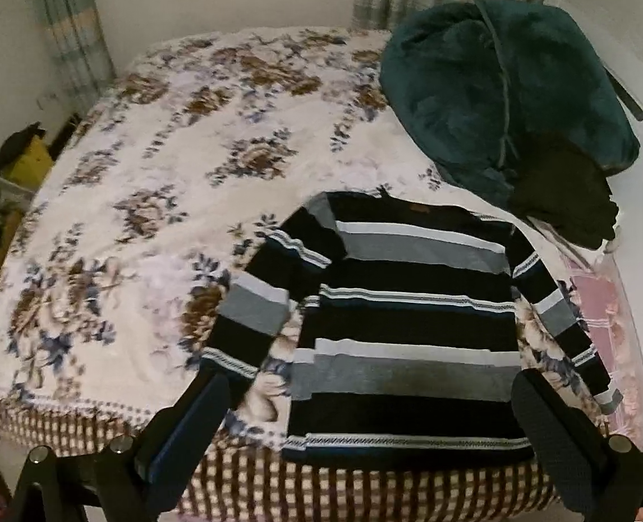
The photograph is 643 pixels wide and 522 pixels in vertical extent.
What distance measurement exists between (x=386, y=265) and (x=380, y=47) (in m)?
0.98

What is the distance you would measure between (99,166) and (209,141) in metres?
0.38

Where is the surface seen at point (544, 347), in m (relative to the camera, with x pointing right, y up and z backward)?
(0.457, -0.181, -0.590)

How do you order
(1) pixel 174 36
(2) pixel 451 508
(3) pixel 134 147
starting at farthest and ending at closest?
1. (1) pixel 174 36
2. (3) pixel 134 147
3. (2) pixel 451 508

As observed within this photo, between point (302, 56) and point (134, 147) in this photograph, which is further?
point (302, 56)

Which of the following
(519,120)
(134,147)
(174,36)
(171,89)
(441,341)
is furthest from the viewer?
(174,36)

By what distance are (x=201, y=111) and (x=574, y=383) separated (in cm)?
124.6

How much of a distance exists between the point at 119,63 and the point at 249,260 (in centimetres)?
184.9

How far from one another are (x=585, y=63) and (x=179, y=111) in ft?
4.11

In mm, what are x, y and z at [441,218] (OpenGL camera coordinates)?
(274, 99, -754)

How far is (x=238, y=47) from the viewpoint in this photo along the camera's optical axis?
120.5cm

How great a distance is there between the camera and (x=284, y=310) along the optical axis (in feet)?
2.10

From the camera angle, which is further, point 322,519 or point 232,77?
point 232,77

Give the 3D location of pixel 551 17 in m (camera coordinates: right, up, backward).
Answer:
(0.679, 0.783, -0.695)

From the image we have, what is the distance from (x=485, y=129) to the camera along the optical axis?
77.4 centimetres

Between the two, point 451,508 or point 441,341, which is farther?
point 441,341

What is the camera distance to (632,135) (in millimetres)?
612

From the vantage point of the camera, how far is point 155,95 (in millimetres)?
1064

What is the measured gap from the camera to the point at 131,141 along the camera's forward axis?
0.94 meters

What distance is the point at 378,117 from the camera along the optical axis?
935mm

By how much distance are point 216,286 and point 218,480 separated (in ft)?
1.22

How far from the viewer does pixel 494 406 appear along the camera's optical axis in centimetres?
53.6

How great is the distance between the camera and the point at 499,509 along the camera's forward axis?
0.44 meters
